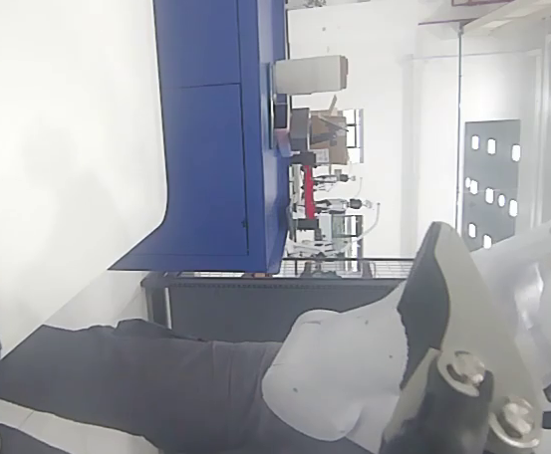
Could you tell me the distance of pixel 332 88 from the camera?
1.04m

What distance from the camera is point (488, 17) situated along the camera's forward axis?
6.81 m

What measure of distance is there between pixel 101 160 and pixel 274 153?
1.524ft

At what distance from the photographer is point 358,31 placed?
6.84 metres

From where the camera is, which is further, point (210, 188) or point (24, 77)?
point (210, 188)

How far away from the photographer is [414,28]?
6.83m

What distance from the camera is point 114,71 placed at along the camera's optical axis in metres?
0.52

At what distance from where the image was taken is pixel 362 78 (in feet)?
23.09

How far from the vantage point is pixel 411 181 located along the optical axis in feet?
24.21

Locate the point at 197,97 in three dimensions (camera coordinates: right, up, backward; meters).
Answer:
(-0.120, 0.203, -0.731)

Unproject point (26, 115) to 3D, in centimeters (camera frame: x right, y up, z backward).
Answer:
(-19.4, 8.7, -34.4)

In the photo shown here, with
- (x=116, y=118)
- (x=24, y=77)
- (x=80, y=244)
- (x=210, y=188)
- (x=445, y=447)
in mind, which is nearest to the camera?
(x=445, y=447)

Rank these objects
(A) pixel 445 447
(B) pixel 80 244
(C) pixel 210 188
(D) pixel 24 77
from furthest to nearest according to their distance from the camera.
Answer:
1. (C) pixel 210 188
2. (B) pixel 80 244
3. (D) pixel 24 77
4. (A) pixel 445 447

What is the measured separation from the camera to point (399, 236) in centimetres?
749.9

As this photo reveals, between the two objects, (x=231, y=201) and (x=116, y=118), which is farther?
(x=231, y=201)

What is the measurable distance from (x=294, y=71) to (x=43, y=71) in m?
0.70

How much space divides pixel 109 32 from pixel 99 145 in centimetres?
13.5

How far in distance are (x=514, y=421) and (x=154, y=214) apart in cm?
61.1

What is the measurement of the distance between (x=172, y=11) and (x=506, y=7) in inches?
281.17

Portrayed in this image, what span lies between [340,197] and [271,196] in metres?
6.75

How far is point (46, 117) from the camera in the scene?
14.68 inches

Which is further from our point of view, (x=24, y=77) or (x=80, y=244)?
(x=80, y=244)

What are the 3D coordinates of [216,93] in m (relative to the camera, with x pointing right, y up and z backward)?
(-0.090, 0.209, -0.732)
